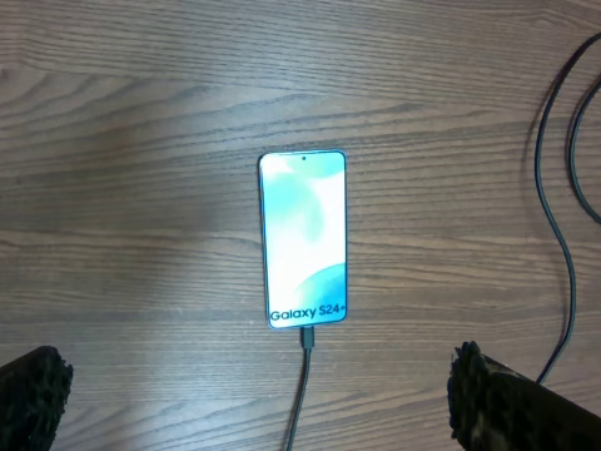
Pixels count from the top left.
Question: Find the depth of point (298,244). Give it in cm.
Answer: 35.8 cm

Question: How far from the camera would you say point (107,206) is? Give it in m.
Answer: 0.317 m

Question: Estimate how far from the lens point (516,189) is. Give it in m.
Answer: 0.416 m

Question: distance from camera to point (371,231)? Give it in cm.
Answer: 38.3 cm

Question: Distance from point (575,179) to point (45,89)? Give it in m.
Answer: 0.486 m

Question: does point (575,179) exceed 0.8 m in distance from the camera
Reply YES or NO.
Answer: NO

